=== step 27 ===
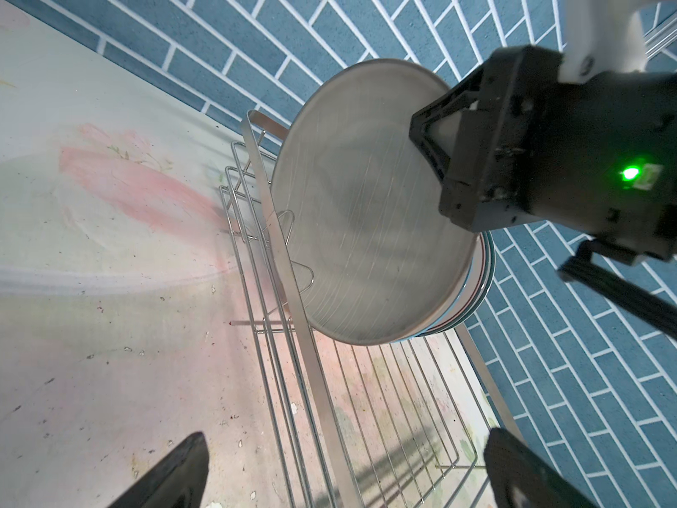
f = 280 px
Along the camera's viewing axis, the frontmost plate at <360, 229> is 23 cm out.
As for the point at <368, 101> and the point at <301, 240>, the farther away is the point at <301, 240>.
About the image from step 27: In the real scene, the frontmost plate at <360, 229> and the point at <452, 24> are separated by 43 cm, point to point.
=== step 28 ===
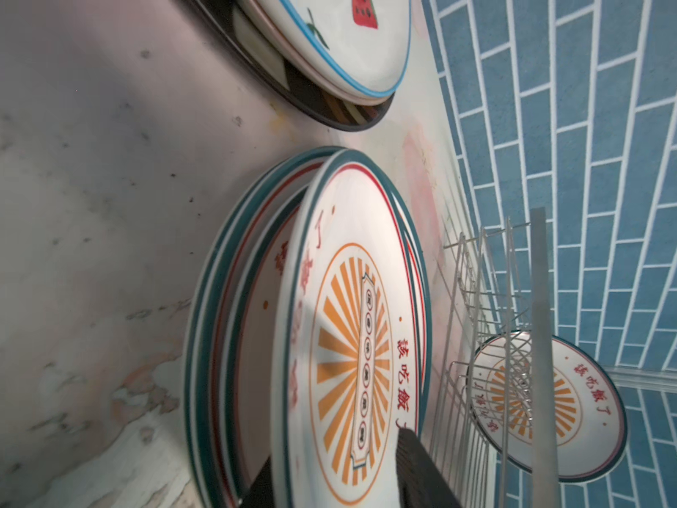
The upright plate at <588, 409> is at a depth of 34 cm.
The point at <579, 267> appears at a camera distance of 54 cm.
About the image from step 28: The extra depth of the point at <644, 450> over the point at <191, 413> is 50 cm.
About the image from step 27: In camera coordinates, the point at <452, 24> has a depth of 47 cm.
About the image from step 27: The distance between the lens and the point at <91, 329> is 20 cm.
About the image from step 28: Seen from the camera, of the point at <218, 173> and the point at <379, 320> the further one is the point at <379, 320>.
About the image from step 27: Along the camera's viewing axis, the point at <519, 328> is 66 cm out.
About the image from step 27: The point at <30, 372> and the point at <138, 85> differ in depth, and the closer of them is the point at <30, 372>.
